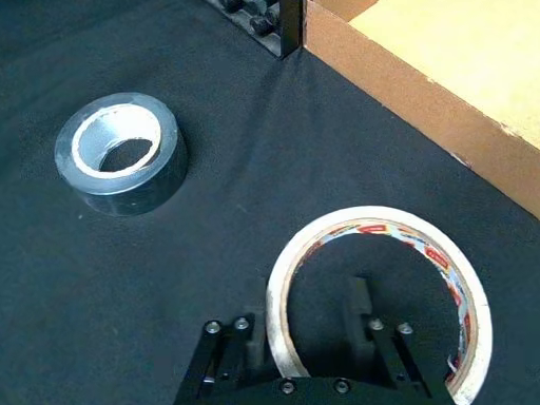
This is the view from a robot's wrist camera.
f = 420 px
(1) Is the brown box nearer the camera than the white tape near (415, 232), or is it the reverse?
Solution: white tape
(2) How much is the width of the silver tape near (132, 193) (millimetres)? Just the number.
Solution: 58
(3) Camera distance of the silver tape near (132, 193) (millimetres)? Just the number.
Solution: 187
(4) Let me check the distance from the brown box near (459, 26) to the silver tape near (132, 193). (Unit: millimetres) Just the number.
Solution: 225
